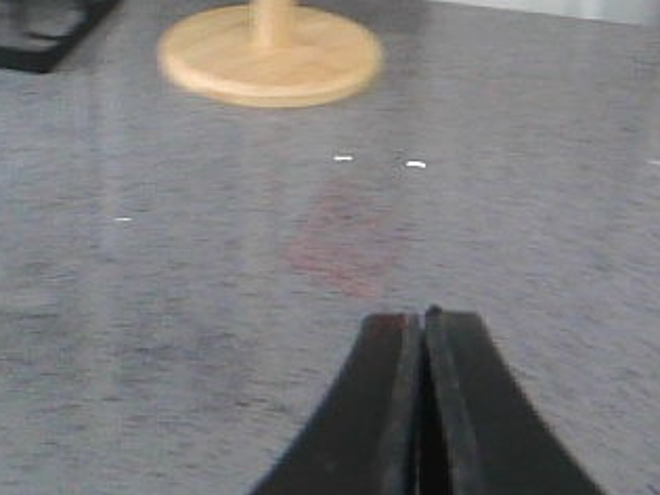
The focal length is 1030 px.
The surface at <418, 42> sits 66.4 cm from the camera.
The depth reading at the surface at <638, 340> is 42.3 cm.
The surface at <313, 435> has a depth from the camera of 8.8 cm.
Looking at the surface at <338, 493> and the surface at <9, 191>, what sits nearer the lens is the surface at <338, 493>.
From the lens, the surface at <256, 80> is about 58.4 cm away.
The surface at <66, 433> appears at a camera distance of 37.1 cm.
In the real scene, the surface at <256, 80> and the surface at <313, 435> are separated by 51.0 cm, point to point.
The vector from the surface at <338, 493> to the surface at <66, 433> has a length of 30.8 cm.
